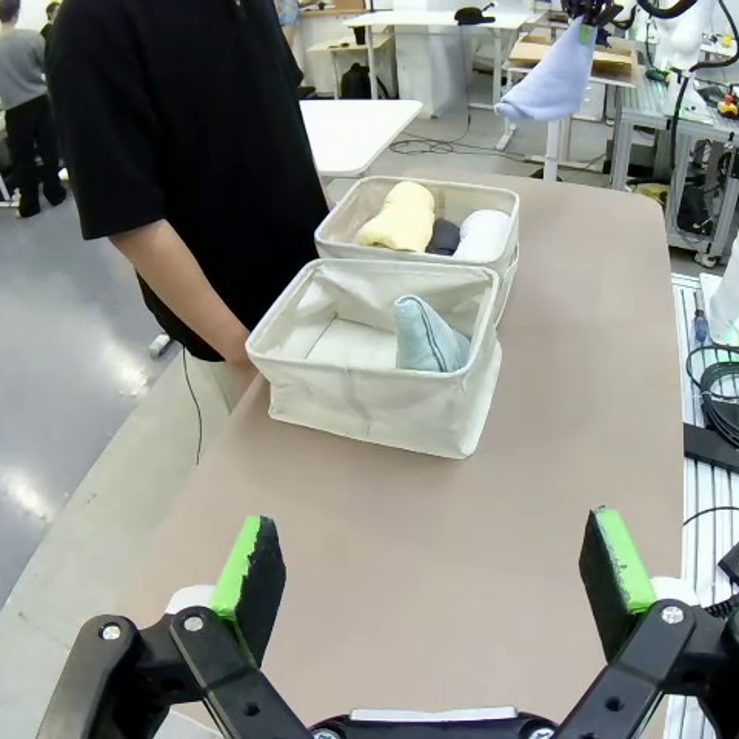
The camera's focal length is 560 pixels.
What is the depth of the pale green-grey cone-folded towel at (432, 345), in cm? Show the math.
True size ≈ 6.7 cm
Edges: (432, 310), (432, 371)
Size in the image = 371 − 310 = 61 px
Distance from the camera = focal length × true size / size in the image = 560 × 6.7 / 61 = 61.5 cm
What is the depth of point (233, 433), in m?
0.710
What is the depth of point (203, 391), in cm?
202.3
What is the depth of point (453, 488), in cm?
64.2
